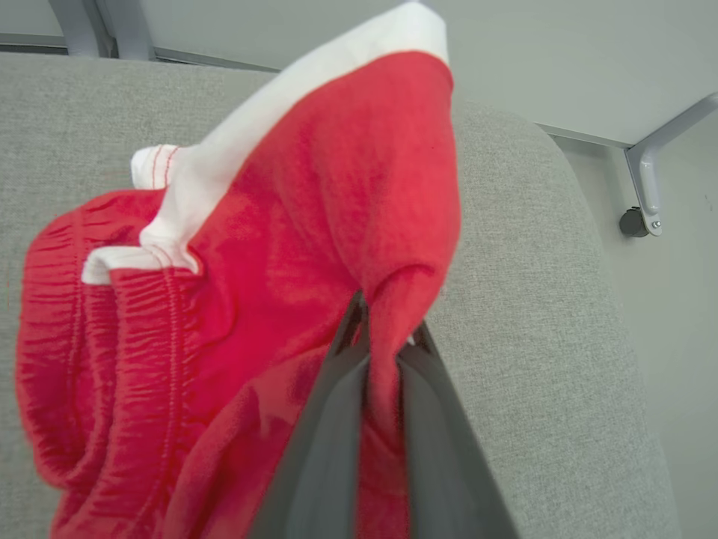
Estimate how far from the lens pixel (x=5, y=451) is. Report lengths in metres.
About 0.138m.
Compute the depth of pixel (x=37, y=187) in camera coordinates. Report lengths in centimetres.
About 17.4cm.
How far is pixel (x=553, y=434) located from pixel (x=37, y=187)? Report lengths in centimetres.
About 30.7cm.
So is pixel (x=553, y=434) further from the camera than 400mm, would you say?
No.
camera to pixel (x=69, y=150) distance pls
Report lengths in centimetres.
About 18.5cm.
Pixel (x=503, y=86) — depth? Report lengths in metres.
About 0.647m.
